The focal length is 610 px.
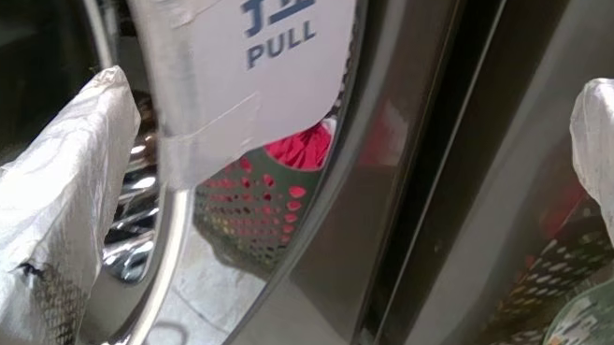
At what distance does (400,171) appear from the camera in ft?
1.05

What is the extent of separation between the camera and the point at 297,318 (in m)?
0.39

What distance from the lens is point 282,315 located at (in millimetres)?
373

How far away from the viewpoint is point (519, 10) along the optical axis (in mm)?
237

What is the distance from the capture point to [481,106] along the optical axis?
11.08 inches

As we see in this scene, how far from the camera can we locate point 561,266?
451 millimetres

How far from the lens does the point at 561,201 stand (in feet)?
1.20

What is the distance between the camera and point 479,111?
285mm
